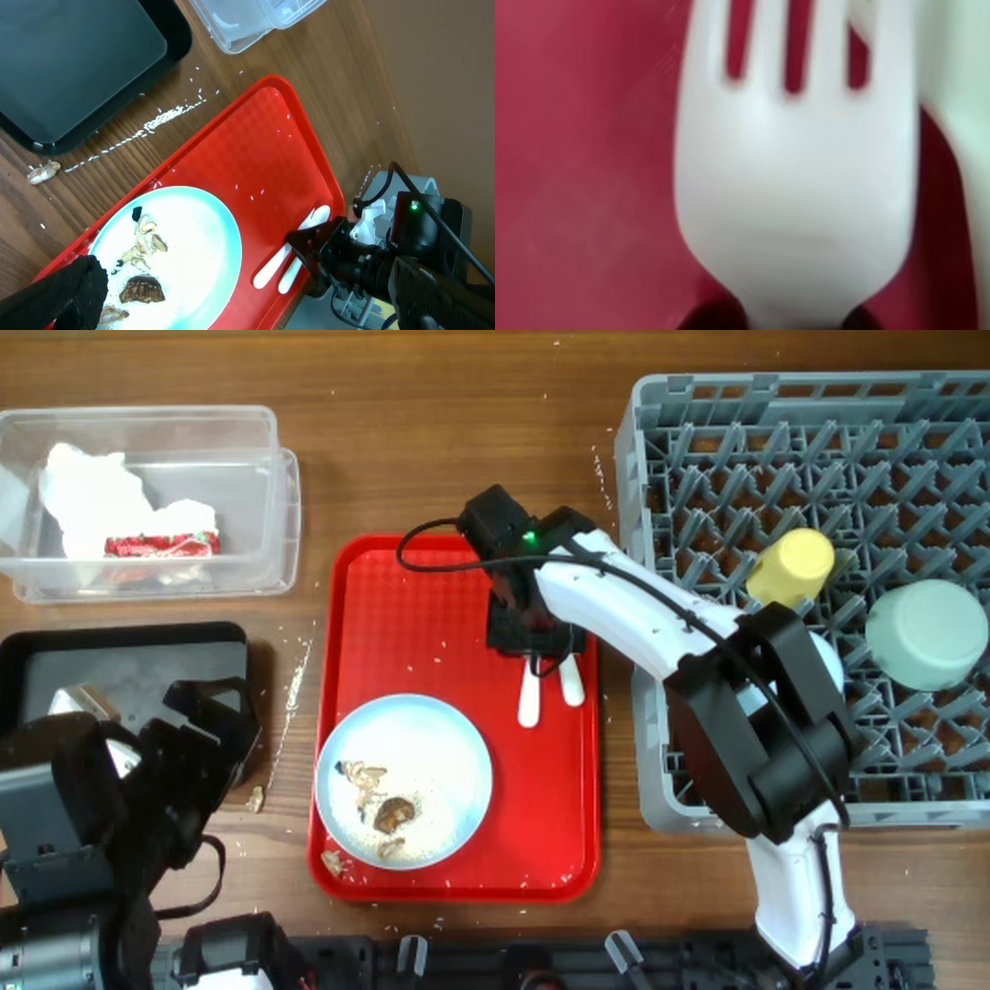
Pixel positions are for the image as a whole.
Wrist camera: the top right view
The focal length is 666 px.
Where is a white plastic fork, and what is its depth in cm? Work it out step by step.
Pixel: (796, 136)
Endpoints: (675, 145), (917, 145)
Apparent size = 917 - 675 = 242 px
Real size ≈ 2.7 cm
Depth = focal length × real size / apparent size = 666 × 2.7 / 242 = 7.4 cm
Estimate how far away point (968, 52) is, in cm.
6.9
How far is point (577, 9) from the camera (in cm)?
8.0
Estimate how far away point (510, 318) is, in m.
0.098
